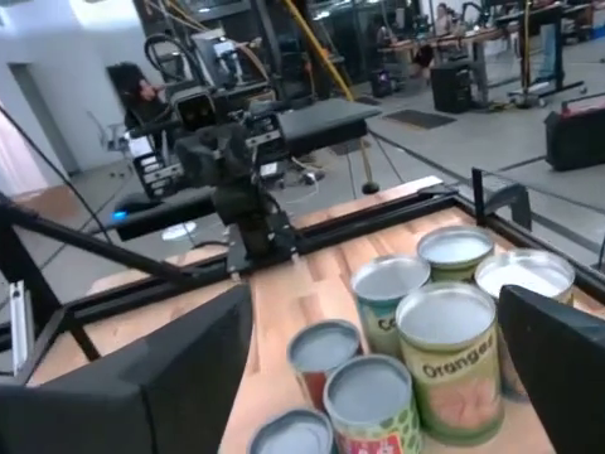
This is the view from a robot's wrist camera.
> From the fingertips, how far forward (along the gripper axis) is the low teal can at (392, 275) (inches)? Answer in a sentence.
The low teal can at (392, 275) lies ahead of the gripper tips, along the gripper axis, by 8.3in.
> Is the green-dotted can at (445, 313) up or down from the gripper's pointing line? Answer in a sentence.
For pointing at the green-dotted can at (445, 313), the required vertical shift in the tool frame is down.
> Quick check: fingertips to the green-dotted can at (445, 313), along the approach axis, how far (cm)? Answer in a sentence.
In the pointing direction, the distance still to close between the jaws and the green-dotted can at (445, 313) is 15.0cm.
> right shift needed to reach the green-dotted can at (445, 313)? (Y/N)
Y
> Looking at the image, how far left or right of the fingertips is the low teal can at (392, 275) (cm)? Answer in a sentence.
To line the gripper up with the low teal can at (392, 275), it needs to move 3.0cm right.
